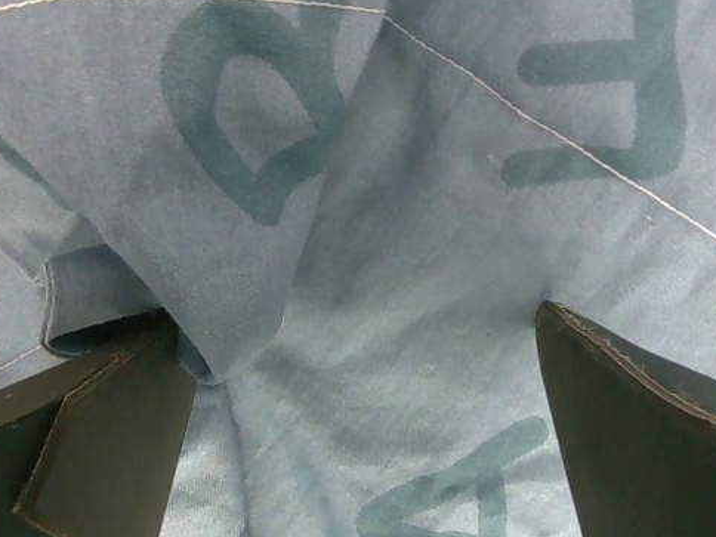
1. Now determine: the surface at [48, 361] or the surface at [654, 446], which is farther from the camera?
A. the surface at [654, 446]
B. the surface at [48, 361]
B
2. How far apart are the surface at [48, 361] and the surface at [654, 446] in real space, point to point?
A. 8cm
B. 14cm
B
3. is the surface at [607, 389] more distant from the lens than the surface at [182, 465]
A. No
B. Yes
A
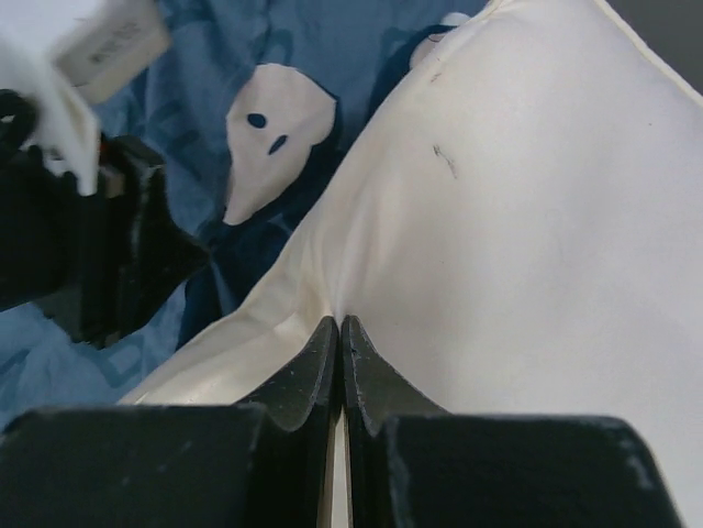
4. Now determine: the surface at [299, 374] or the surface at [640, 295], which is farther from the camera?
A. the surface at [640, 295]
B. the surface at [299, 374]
A
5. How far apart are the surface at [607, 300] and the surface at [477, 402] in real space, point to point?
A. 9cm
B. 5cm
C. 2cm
A
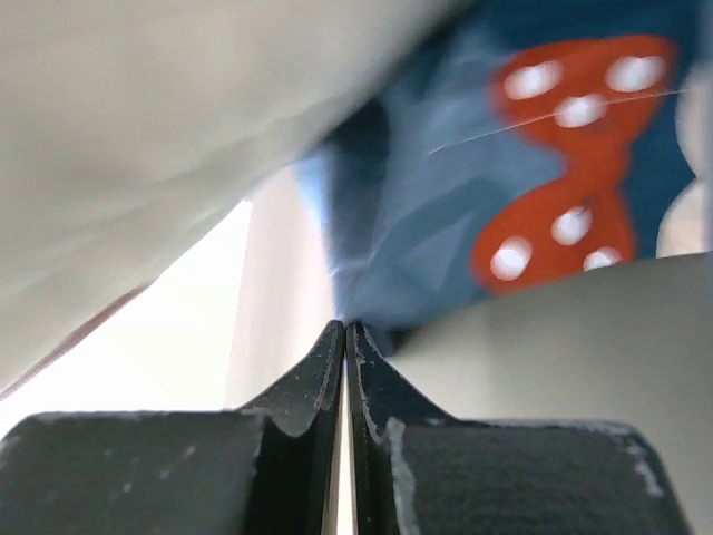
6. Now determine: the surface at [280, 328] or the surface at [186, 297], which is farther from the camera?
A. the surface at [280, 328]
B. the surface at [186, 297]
B
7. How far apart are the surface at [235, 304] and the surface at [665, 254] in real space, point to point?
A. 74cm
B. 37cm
A
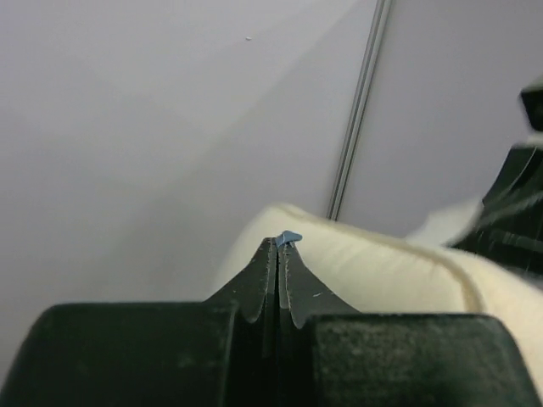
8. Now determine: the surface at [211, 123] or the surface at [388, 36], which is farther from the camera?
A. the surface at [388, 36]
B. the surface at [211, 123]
A
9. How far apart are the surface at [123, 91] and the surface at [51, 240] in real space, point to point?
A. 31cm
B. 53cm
A
